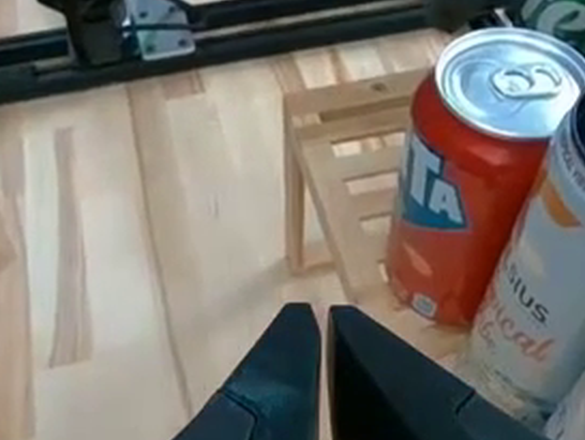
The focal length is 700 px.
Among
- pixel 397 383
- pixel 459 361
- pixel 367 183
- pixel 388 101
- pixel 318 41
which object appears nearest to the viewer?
pixel 397 383

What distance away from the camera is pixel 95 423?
45.9 cm

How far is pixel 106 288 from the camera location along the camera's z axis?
521mm

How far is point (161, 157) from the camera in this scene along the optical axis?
60.1 centimetres

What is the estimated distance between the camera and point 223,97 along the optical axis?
0.646m

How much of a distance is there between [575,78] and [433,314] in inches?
4.58

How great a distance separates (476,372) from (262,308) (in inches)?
10.45

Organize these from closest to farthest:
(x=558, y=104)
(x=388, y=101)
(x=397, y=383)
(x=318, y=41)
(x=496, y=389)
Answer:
(x=397, y=383)
(x=558, y=104)
(x=496, y=389)
(x=388, y=101)
(x=318, y=41)

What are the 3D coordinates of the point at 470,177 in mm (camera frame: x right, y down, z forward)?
(59, -14, 236)

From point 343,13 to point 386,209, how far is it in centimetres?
40.7

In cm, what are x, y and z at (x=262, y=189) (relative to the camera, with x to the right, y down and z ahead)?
(-2.5, -2.5, 58.0)

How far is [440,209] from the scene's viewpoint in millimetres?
256

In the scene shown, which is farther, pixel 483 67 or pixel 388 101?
pixel 388 101

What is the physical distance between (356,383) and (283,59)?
2.032ft

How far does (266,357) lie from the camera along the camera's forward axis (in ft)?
0.277

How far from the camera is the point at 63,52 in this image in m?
0.660

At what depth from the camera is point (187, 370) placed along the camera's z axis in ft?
1.583

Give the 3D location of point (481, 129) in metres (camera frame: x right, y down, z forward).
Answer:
(0.060, -0.029, 0.226)

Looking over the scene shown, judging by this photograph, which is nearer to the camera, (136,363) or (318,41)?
(136,363)

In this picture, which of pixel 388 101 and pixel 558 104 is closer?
pixel 558 104

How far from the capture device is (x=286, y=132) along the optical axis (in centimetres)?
41.8

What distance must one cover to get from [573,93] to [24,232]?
0.446 meters

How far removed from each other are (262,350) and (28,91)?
61.3cm
